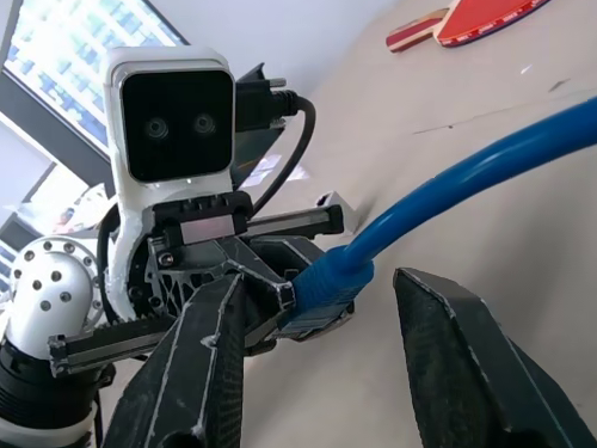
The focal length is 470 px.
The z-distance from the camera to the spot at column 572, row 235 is 225 millimeters.
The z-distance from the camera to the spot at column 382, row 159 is 415 millimeters.
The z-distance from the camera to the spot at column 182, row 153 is 178 millimeters.
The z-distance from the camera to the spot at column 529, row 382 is 64 millimeters.
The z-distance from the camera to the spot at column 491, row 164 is 71 millimeters.
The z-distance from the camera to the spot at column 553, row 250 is 227 millimeters.
